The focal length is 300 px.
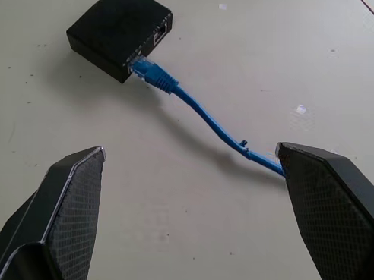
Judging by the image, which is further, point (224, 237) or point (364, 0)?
point (364, 0)

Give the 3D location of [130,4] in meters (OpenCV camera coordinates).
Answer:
(-0.037, -0.089, 0.193)

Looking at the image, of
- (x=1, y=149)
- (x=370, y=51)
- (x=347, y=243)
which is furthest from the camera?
(x=370, y=51)

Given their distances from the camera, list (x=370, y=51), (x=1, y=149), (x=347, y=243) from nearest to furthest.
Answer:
(x=347, y=243), (x=1, y=149), (x=370, y=51)

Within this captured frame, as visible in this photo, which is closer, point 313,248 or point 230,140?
point 313,248

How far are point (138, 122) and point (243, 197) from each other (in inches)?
3.09

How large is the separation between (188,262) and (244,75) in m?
0.127

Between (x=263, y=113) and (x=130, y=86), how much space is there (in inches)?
3.52

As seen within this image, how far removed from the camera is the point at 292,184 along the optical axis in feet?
0.325

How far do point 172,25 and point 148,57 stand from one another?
32 millimetres

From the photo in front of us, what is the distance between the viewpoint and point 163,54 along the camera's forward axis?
0.207m

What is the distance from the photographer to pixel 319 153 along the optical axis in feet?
0.283

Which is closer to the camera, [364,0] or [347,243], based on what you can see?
[347,243]

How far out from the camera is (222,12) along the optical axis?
226 mm

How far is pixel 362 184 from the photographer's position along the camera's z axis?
0.234ft

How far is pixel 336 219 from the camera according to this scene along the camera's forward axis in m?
0.073

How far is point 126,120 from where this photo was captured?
0.188 metres

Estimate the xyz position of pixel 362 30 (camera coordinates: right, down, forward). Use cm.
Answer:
(13.8, -8.6, 24.4)

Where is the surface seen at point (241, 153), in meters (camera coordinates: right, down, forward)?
(0.033, 0.008, 0.187)

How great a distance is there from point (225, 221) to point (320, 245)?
97 millimetres

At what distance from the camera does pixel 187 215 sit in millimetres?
173

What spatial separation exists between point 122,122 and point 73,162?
0.111 metres

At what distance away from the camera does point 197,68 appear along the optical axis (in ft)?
0.679
